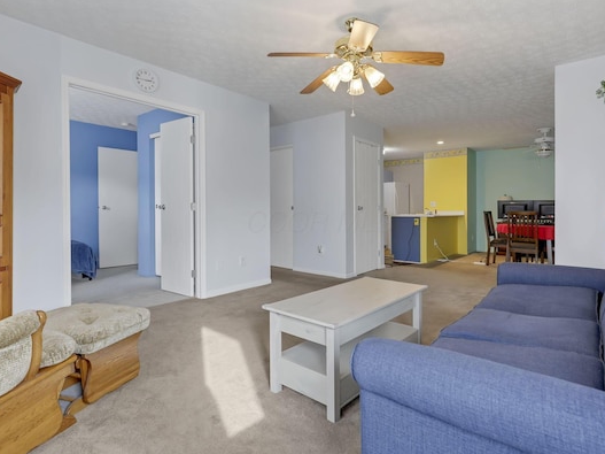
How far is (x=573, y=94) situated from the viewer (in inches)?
124

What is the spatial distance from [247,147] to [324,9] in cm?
221

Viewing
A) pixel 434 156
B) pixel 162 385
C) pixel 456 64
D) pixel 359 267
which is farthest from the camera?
pixel 434 156

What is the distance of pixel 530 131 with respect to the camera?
5953 millimetres

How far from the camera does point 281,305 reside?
1.95 metres

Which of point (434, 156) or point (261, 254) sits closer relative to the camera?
point (261, 254)

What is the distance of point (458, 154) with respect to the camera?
25.2 feet

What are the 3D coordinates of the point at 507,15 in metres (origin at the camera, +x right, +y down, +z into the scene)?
(1.44, -1.48, 2.40)

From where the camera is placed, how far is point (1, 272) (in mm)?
2030

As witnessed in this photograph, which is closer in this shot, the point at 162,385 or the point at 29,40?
the point at 162,385

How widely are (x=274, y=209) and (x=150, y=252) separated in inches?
78.4

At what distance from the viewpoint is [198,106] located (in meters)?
3.83

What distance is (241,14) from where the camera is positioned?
8.08 feet

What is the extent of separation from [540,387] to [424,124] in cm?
545

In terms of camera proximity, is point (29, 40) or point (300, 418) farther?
point (29, 40)

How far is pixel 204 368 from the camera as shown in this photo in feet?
7.32

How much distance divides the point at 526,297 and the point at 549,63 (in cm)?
251

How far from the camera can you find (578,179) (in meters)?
3.13

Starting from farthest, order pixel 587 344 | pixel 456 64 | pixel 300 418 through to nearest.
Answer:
pixel 456 64 → pixel 300 418 → pixel 587 344

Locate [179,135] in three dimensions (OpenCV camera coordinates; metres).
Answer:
(-1.38, -1.04, 4.10)

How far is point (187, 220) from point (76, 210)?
307 cm

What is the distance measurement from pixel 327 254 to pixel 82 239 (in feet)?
13.2

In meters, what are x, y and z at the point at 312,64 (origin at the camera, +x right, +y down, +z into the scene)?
(0.10, -1.49, 3.26)
